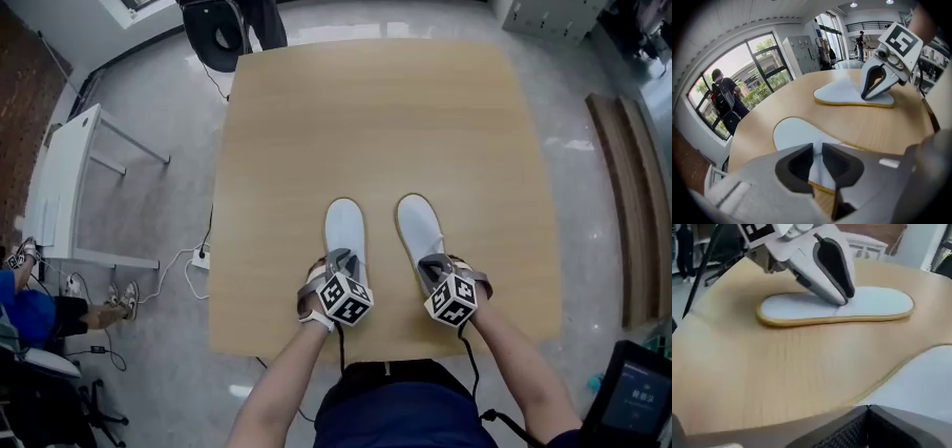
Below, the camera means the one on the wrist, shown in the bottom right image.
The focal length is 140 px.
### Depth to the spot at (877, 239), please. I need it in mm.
Approximately 2657 mm.

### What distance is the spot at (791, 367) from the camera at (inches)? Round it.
Approximately 6 in.

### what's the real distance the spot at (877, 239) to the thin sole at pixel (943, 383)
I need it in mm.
Approximately 3688 mm.

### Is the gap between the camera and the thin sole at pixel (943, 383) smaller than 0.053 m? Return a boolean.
False

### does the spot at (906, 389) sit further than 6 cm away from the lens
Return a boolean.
True

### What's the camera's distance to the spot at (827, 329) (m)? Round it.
Approximately 0.19 m.

